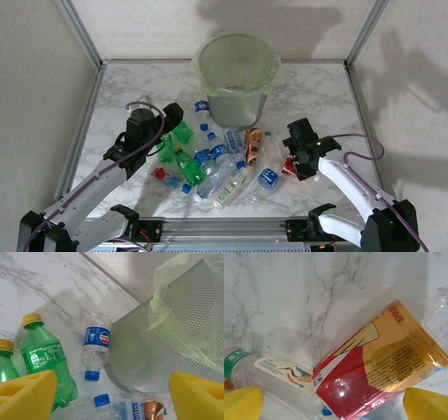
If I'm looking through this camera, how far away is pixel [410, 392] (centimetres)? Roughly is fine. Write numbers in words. nine centimetres
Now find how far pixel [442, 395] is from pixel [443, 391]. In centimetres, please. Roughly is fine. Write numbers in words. eight centimetres
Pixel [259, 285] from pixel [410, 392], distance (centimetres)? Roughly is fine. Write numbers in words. eighteen centimetres
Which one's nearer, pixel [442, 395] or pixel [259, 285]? pixel [442, 395]
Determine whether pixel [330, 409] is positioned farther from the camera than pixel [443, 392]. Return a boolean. false
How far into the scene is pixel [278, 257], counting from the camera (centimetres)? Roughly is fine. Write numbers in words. sixteen centimetres
